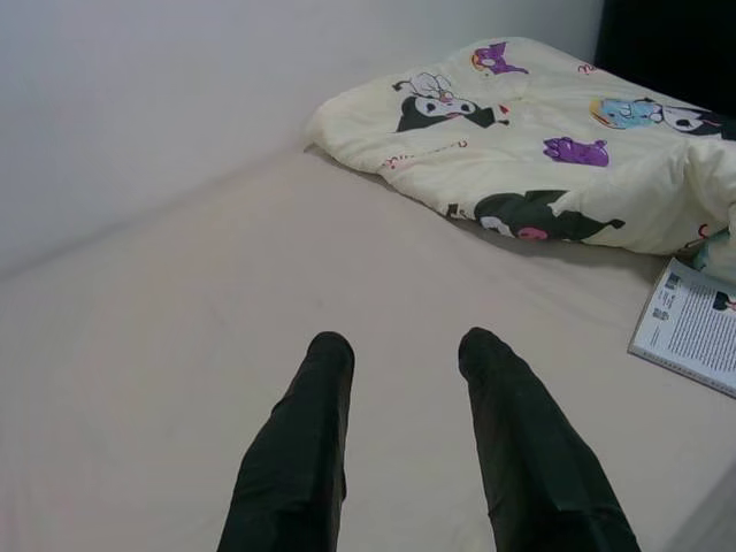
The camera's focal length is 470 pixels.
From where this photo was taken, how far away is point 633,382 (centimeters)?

50.6 cm.

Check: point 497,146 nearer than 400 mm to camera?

No.

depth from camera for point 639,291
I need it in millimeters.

592 mm.

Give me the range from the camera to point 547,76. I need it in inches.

38.9 in.

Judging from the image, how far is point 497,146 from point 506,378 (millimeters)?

764 mm.

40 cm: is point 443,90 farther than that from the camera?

Yes.

